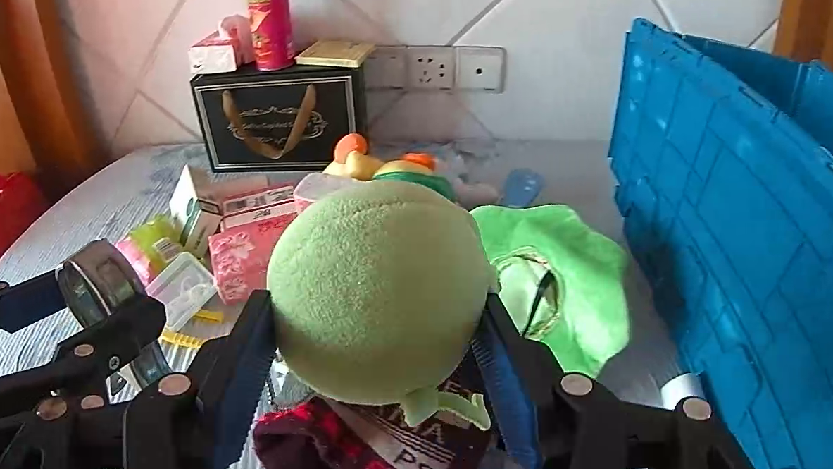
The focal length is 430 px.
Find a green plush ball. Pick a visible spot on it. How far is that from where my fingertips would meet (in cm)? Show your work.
Where the fingertips would meet: at (373, 308), depth ≈ 12.9 cm
Green plush ball: at (381, 277), depth ≈ 10.0 cm
Ahead = object depth - fingertip depth = 10.0 - 12.9 = -2.9 cm
Right of the fingertips ≈ 0.1 cm
Down from the fingertips ≈ -1.6 cm
Total distance = sqrt(ahead^2 + right^2 + down^2) = sqrt((-2.9)^2 + 0.1^2 + (-1.6)^2) = 3.3 cm
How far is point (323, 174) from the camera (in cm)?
51.7
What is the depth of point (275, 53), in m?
0.633
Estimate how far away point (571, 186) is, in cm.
66.3
